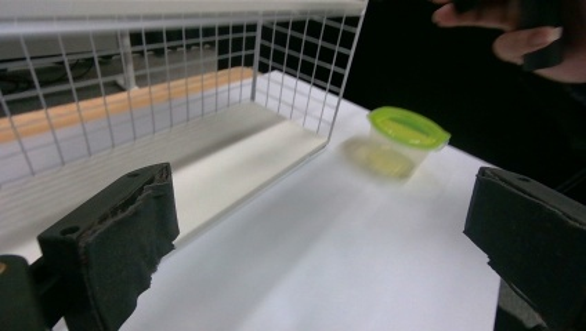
what depth is the point at 162,297 at
No need to be exact. Answer: The camera is 229 mm from the point at 162,297.
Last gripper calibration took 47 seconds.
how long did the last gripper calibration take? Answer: 47 seconds
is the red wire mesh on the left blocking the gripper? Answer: The wire mesh on the left is white or light grey, not red, and I can't tell if it blocks the gripper.
depth of the point at 494,228
No need to be exact. Answer: Depth: 82 mm.
Distance from camera to the green lid located at 404,138: does it exceed 500 mm? (Y/N) Answer: N
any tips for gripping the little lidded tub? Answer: Hold it by the sides with a light squeeze so the plastic doesn't buckle.
The point at 570,290 — depth? No need to be exact. Answer: Depth: 64 mm.
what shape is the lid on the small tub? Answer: Round
